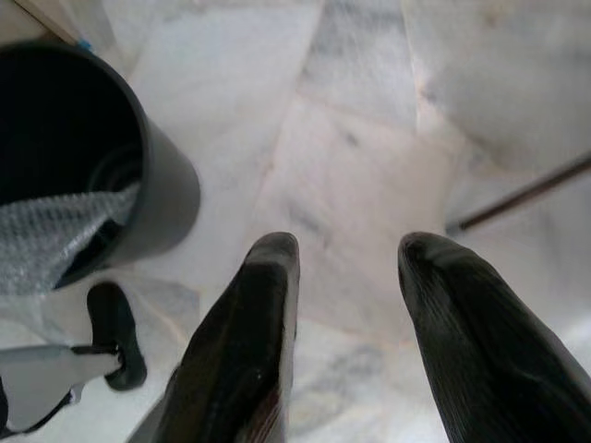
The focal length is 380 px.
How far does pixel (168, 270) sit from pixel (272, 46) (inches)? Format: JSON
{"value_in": 18}
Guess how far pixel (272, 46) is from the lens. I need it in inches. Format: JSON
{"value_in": 27}
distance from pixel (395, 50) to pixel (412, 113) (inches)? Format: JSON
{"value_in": 5}
